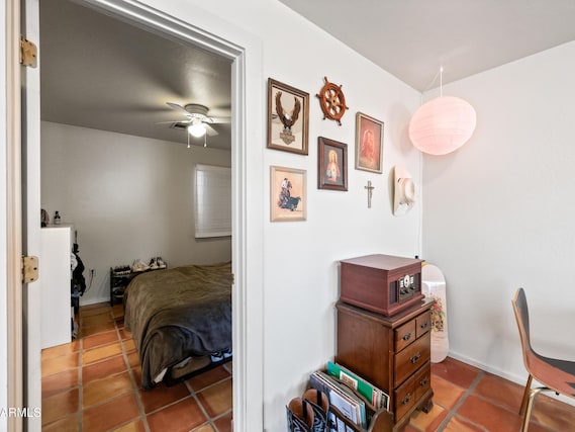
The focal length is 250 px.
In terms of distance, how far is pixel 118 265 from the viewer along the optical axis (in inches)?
150

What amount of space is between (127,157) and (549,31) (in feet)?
15.4

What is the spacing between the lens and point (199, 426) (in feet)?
5.11

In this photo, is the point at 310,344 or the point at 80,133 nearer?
the point at 310,344

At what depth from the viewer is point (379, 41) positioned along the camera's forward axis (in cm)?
164

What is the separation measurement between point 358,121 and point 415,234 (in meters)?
1.27

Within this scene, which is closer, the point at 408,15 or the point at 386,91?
the point at 408,15

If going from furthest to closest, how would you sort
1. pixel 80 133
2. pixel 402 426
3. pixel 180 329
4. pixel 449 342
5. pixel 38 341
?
pixel 80 133 > pixel 449 342 > pixel 180 329 > pixel 402 426 > pixel 38 341

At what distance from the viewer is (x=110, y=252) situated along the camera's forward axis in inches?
148

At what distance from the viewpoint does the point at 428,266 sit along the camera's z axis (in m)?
2.22

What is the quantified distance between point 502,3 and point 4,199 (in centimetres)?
237

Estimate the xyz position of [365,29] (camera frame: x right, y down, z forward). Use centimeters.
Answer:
(49, -115, 153)

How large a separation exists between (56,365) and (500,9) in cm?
408

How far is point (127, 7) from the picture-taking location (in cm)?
95

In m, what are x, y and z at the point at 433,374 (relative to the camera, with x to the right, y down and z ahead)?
(1.18, 1.29, 1.99)

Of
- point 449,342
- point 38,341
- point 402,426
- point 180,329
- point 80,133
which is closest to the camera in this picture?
point 38,341

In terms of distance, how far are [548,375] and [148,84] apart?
3499mm

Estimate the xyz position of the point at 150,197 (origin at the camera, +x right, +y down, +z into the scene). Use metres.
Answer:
(-2.21, -0.29, 4.05)

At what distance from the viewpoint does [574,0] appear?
1297 millimetres

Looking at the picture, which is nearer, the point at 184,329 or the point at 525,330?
the point at 525,330

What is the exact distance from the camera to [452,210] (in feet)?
7.21

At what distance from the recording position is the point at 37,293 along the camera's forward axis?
35.1 inches

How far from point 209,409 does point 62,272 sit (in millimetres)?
2082
